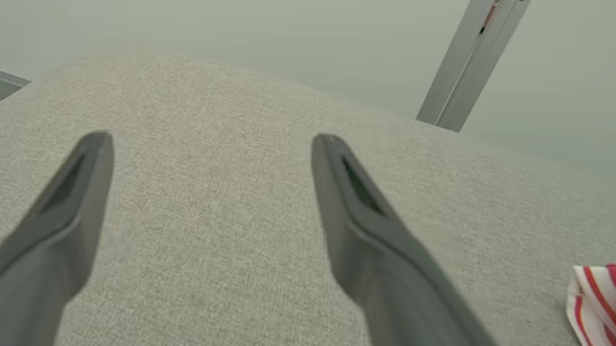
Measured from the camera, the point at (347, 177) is 97 mm away.
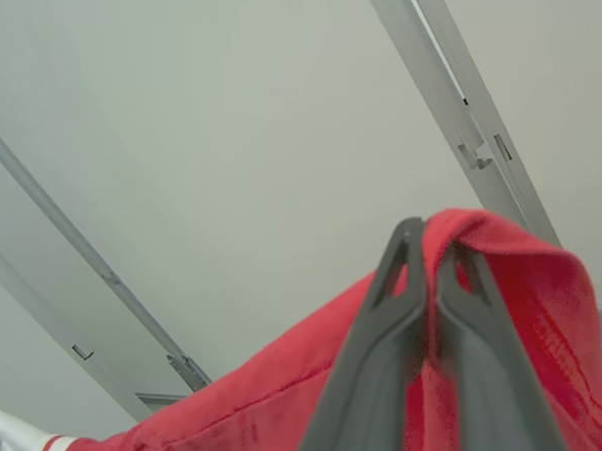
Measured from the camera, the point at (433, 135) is 603 mm away.
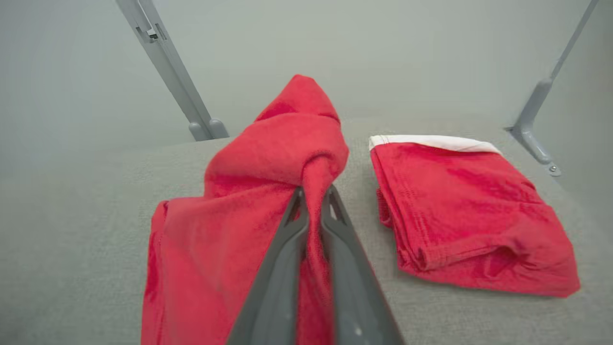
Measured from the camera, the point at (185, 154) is 380 mm away.
